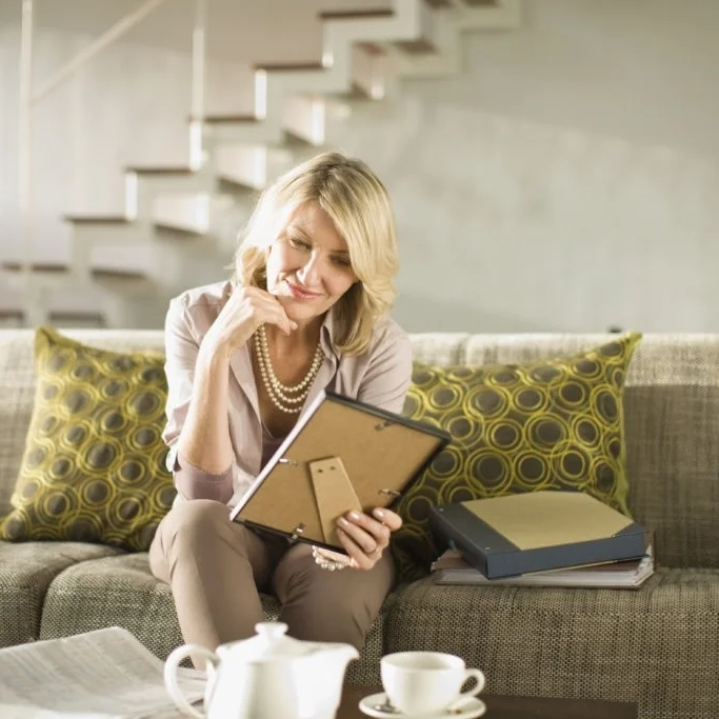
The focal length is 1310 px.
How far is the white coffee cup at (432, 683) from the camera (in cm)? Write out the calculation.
Opposite edges: (382, 683), (484, 683)
Physical size ≈ 9.6 cm
Apparent size = 484 − 382 = 102 px
Depth = focal length × physical size ÷ apparent size = 1310 × 9.6 ÷ 102 = 123.3 cm
